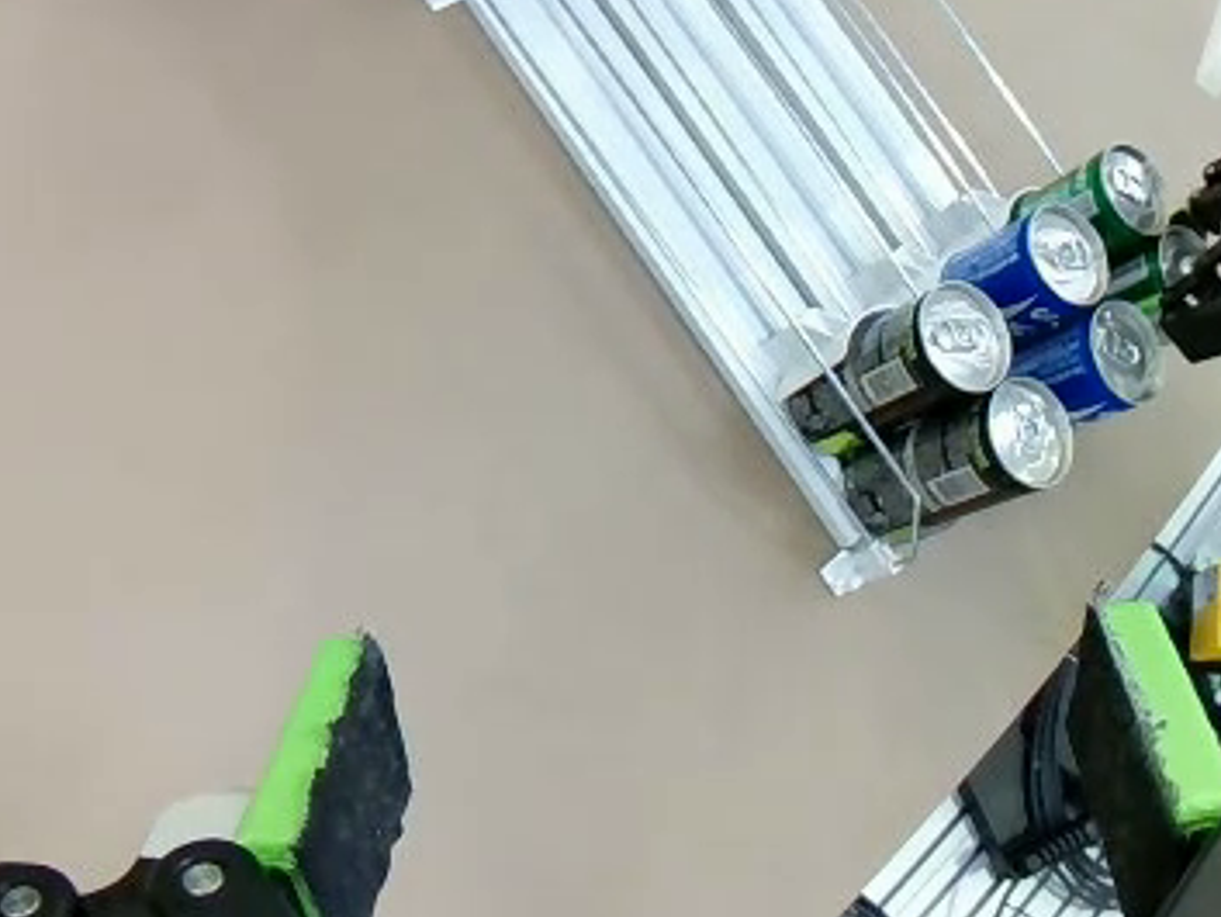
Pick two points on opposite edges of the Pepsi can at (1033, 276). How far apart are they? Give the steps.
True size ~ 5.4 cm
Opposite edges: (1004, 228), (1064, 326)
Apparent size = sqrt((1064 - 1004)**2 + (326 - 228)**2) = 115 px
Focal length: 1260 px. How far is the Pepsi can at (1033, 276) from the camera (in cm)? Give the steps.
Distance = focal length * true size / apparent size = 1260 * 5.4 / 115 = 59.2 cm
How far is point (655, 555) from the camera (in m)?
0.576
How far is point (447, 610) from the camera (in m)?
0.523
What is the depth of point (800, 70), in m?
0.714
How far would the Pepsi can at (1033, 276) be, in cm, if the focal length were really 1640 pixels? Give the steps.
Distance = focal length * true size / apparent size = 1640 * 5.4 / 115 = 77.0 cm
